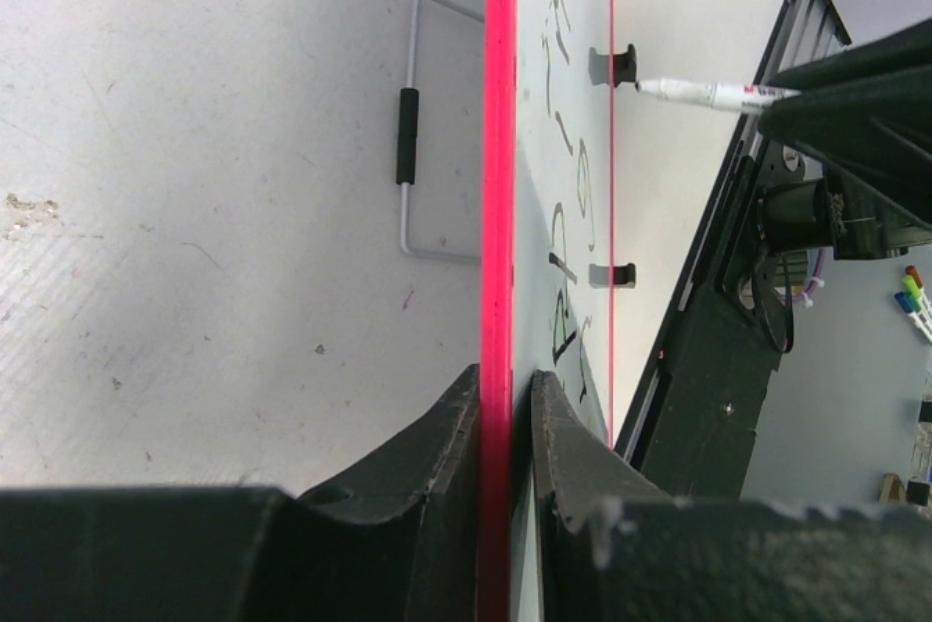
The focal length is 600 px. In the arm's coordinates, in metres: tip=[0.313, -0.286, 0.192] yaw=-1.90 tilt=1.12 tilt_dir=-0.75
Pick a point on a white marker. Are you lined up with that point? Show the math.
White marker: pixel (748, 100)
Spot straight below the gripper: (282, 368)
Gap right in the image: about 0.110 m
Gap up in the image: about 0.103 m
Image right, in the arm's axes = (cos(yaw), sin(yaw)) = (cos(-1.90), sin(-1.90)) = (-0.323, -0.946)
Image up, in the arm's axes = (-sin(yaw), cos(yaw)) = (0.946, -0.323)
Move = gap right * image right + gap up * image up = 0.110 * (-0.323, -0.946) + 0.103 * (0.946, -0.323) = (0.062, -0.137) m
Goal = tip + move = (0.313, -0.286) + (0.062, -0.137) = (0.375, -0.423) m
Length of the move = sqrt(0.062^2 + (-0.137)^2) = 0.150 m
Lined up (within 0.02 m)? 0.150 >= 0.02, so no
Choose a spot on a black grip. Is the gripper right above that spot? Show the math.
Black grip: pixel (409, 96)
Spot straight below the gripper: (282, 368)
Gap right in the image: about 0.062 m
Gap up in the image: about 0.152 m
Image right, in the arm's axes = (cos(yaw), sin(yaw)) = (cos(-1.90), sin(-1.90)) = (-0.323, -0.946)
Image up, in the arm's axes = (-sin(yaw), cos(yaw)) = (0.946, -0.323)
Move = gap right * image right + gap up * image up = 0.062 * (-0.323, -0.946) + 0.152 * (0.946, -0.323) = (0.124, -0.108) m
Goal = tip + move = (0.313, -0.286) + (0.124, -0.108) = (0.437, -0.394) m
Length of the move = sqrt(0.124^2 + (-0.108)^2) = 0.164 m
Lined up (within 0.02 m)? 0.164 >= 0.02, so no
